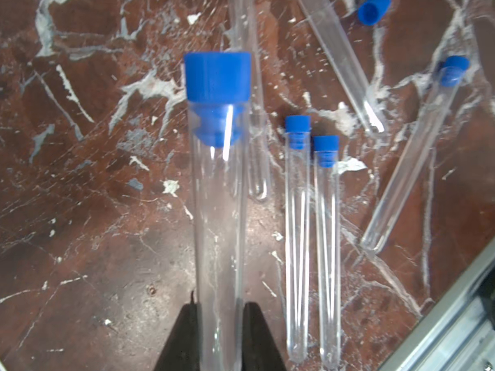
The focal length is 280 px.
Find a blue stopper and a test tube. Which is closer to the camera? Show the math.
Blue stopper: at (374, 7), depth ≈ 18.9 cm
Test tube: at (429, 122), depth ≈ 22.1 cm
Depths: 18.9 < 22.1
Answer: blue stopper
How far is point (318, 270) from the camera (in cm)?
20.3
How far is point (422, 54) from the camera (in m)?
0.220
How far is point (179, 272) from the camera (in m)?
0.173
